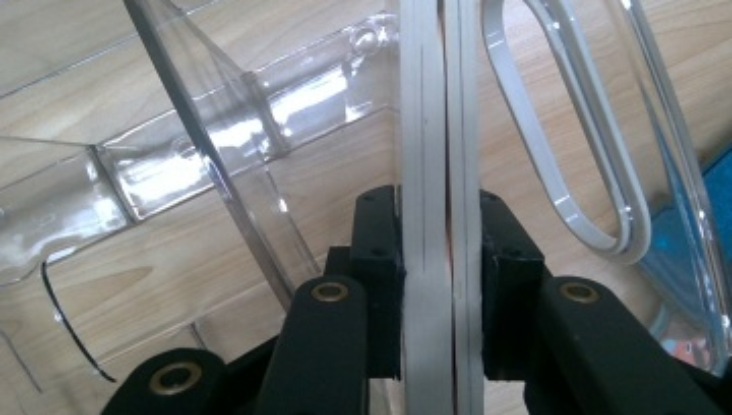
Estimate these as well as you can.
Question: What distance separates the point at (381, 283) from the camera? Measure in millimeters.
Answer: About 81mm.

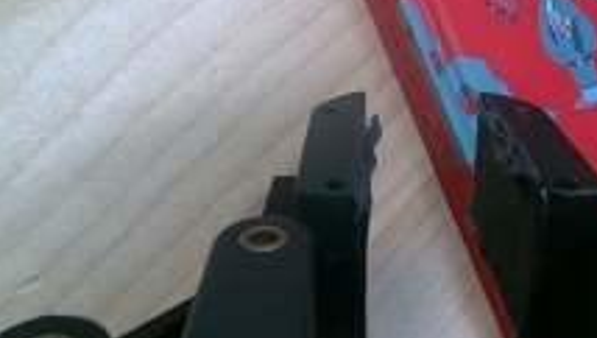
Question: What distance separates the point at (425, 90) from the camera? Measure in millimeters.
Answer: About 127mm.

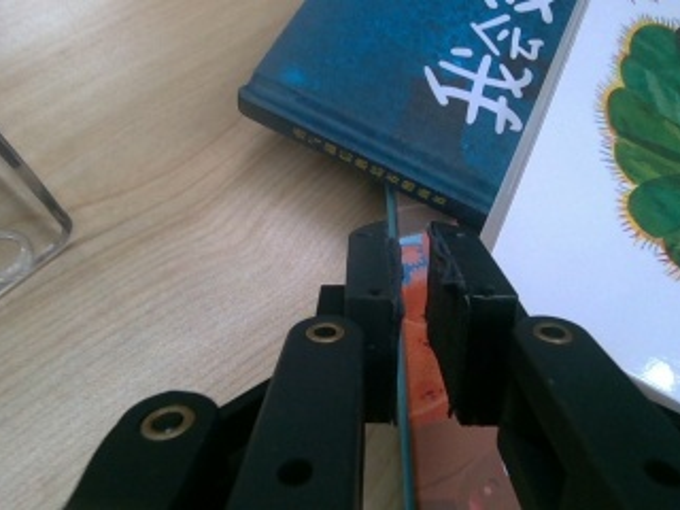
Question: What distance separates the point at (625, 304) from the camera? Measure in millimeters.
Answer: About 104mm.

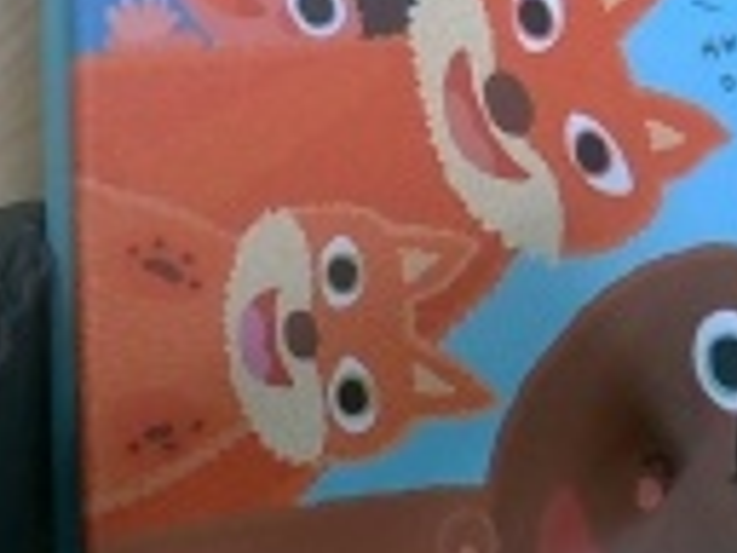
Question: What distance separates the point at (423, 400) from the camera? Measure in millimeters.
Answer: About 93mm.

